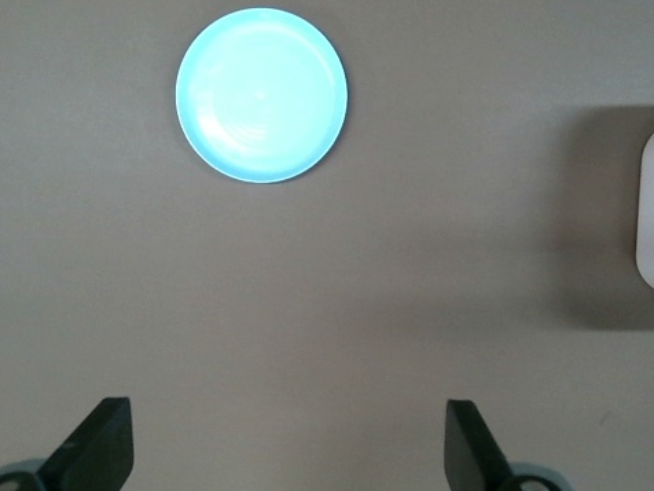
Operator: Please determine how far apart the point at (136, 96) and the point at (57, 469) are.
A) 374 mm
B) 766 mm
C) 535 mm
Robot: C
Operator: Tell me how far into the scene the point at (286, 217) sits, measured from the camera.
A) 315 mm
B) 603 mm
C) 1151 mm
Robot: B
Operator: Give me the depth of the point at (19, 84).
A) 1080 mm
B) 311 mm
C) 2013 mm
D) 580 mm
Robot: D
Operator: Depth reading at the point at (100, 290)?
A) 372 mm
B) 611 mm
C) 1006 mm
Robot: B
